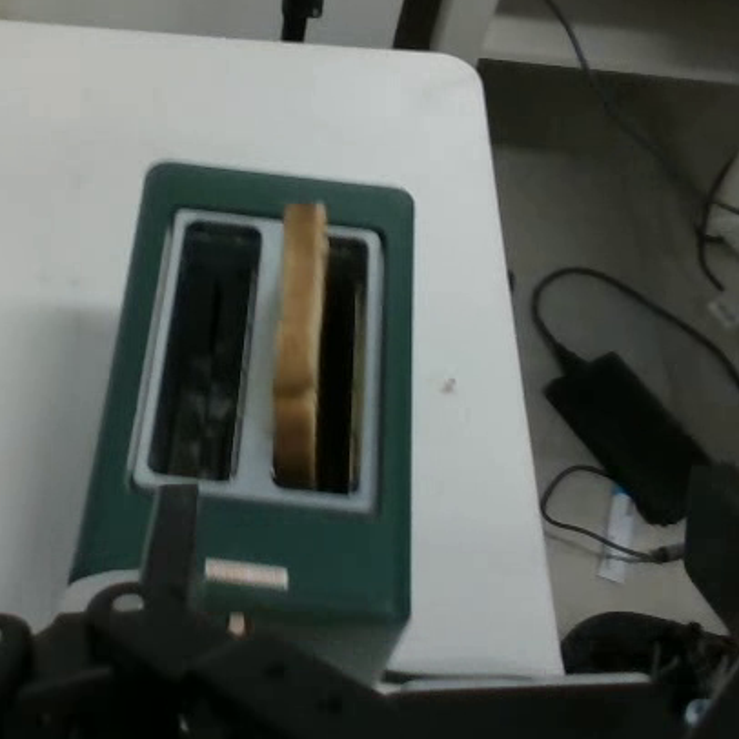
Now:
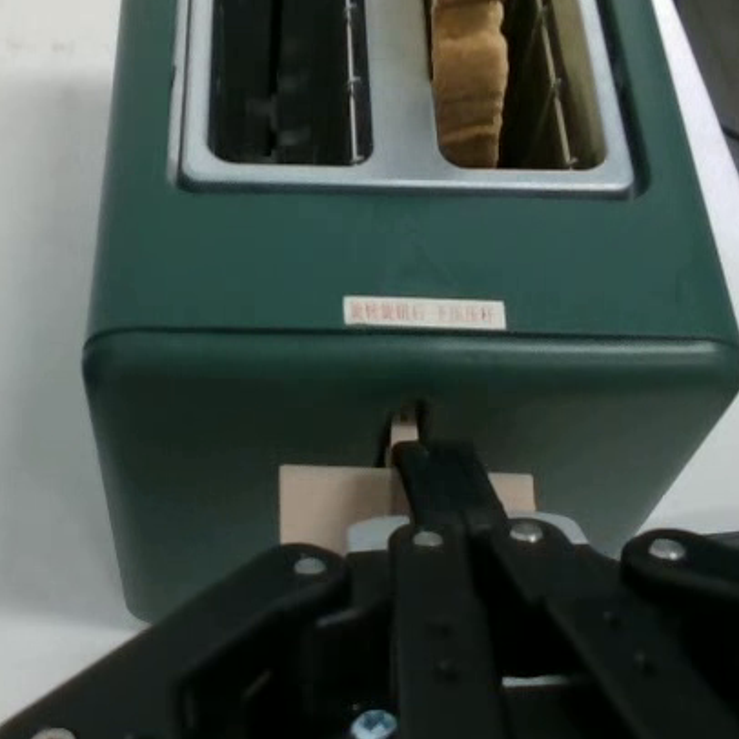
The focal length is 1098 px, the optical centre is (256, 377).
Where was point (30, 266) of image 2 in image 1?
[40, 452]
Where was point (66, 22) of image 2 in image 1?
[82, 262]
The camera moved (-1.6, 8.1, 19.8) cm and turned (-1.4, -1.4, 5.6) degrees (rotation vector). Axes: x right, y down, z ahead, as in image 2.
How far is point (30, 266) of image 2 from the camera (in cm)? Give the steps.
Same point in image 1: (40, 452)
Lens distortion: small
Without the rotation = (40, 452) rotated by (1.4, 1.4, -5.6) degrees = (75, 444)
Shift in y = 444 - 266 = 178 px
Pixels from centre = 444 - 377 = 67 px
Depth = (focal length × move down - pixels from centre × move ahead) / shift = (1098 × 8.1 - 67 × 19.8) / 178 = (8893.8 - 1326.6) / 178 = 7567.2 / 178 = 42.5 cm
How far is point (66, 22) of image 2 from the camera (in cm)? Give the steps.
Same point in image 1: (82, 262)
Lens distortion: small
Without the rotation = (82, 262) rotated by (1.4, 1.4, -5.6) degrees = (97, 252)
Shift in y = 252 - 22 = 230 px
Pixels from centre = 252 - 377 = -125 px
Depth = (focal length × move down - pixels from centre × move ahead) / shift = (1098 × 8.1 - (-125) × 19.8) / 230 = (8893.8 - (-2475)) / 230 = 11368.8 / 230 = 49.4 cm
